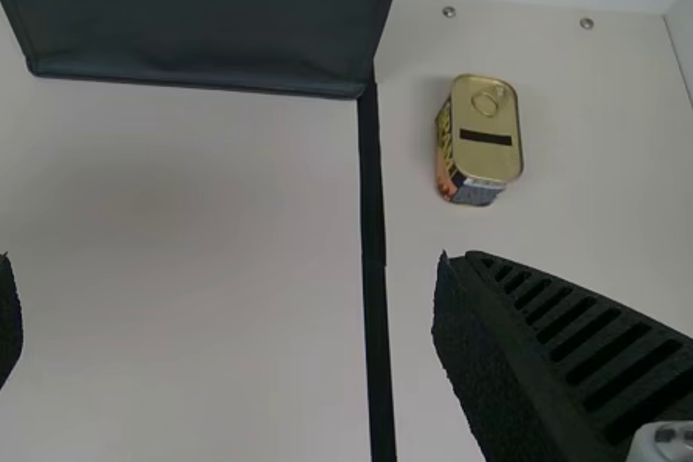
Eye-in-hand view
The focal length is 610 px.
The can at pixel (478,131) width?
Best guess: 6.5 cm.
